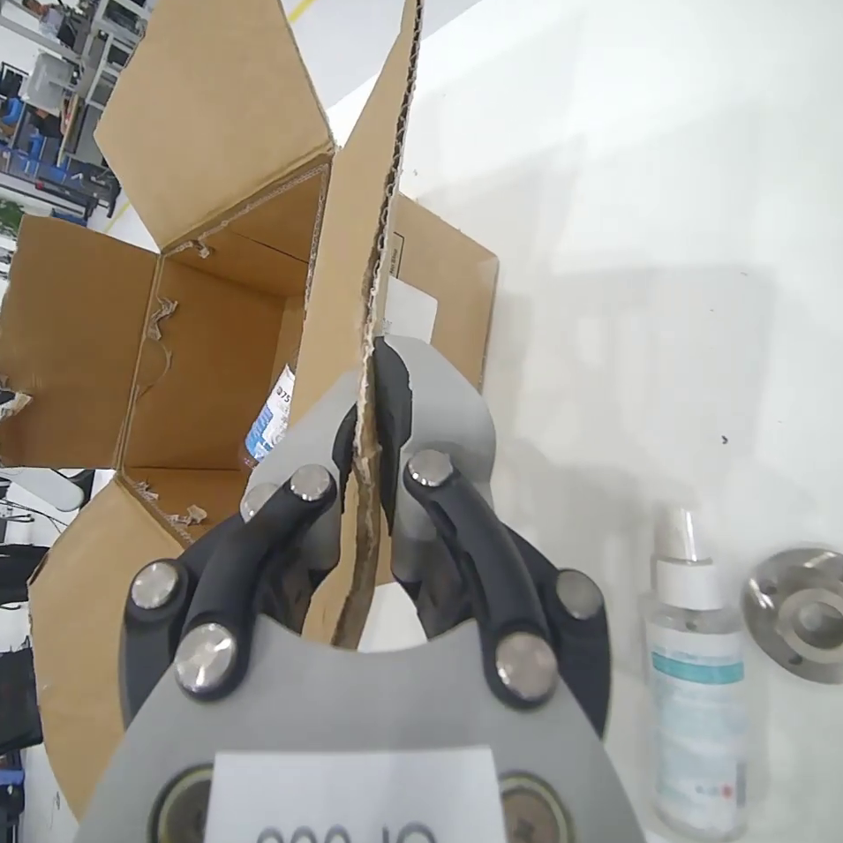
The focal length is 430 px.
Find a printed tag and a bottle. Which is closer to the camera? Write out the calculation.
Printed tag: pixel (429, 800), depth ≈ 4.5 cm
Bottle: pixel (696, 667), depth ≈ 16.8 cm
Compare the depths: 4.5 < 16.8
Closer to the camera: printed tag
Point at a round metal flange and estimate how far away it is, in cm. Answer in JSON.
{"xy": [813, 605], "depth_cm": 15.4}
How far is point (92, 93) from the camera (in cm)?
394.3
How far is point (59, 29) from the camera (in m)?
3.955
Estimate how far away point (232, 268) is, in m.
0.431
